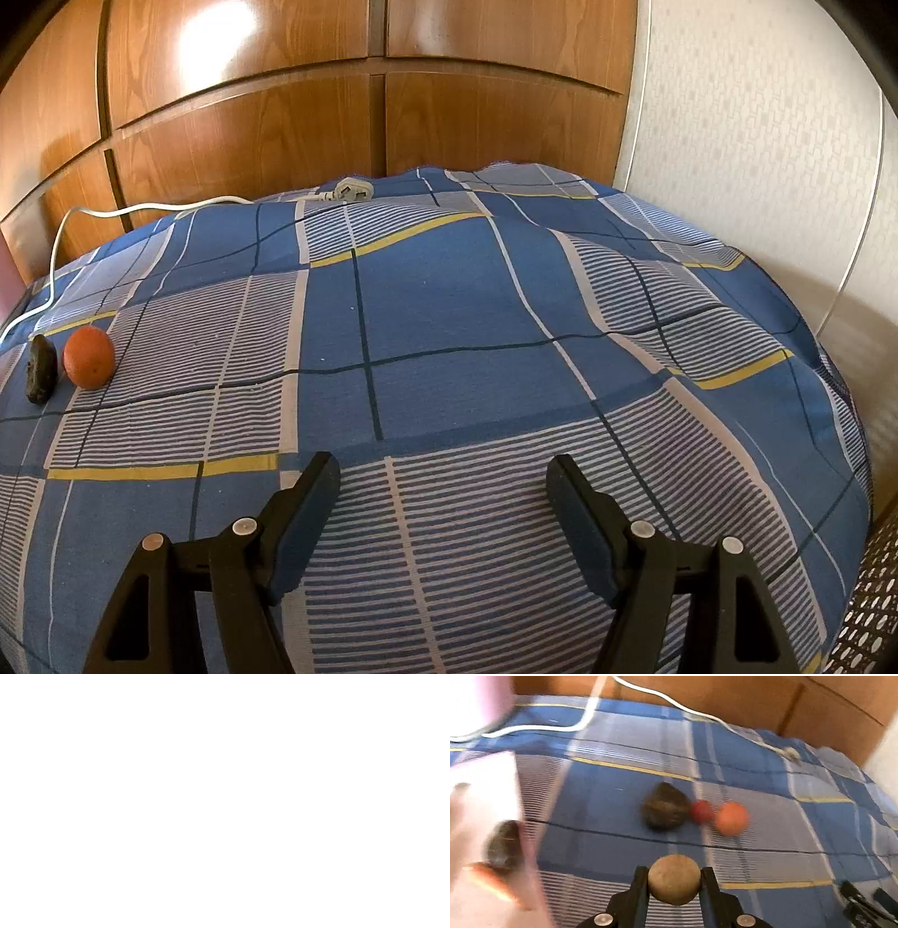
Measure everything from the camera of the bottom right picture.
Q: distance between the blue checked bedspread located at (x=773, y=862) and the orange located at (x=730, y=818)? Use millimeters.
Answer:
75 mm
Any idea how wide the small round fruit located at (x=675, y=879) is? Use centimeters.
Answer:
2.3 cm
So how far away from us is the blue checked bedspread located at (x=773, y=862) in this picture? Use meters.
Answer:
0.256 m
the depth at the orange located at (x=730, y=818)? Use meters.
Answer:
0.246 m
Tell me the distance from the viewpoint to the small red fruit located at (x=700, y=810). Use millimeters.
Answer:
258 mm
